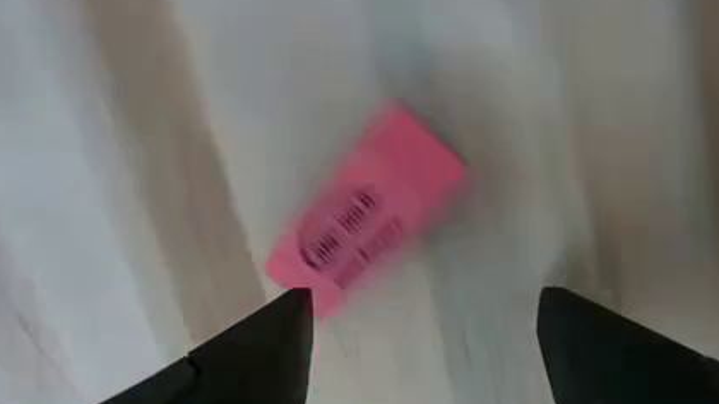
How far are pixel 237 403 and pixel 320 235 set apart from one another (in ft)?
0.180

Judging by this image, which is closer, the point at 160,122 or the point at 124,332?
the point at 160,122

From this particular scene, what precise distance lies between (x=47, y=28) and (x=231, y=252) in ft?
0.237

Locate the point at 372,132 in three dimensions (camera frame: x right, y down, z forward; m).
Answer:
(0.003, -0.014, 0.112)

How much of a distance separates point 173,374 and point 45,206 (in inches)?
4.61

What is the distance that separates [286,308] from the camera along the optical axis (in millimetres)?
94

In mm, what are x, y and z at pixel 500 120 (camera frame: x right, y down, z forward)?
(26, -15, 102)

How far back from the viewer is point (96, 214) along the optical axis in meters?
0.155

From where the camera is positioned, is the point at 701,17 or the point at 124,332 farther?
the point at 124,332

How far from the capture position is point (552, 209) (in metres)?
0.103

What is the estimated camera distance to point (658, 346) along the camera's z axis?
0.076m

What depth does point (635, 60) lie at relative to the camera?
9.0cm

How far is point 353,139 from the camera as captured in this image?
11.6 centimetres

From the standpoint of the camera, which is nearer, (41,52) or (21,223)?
(41,52)

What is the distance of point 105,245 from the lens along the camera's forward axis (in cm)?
15.8

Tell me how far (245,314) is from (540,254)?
0.253ft

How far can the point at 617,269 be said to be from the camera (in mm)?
101
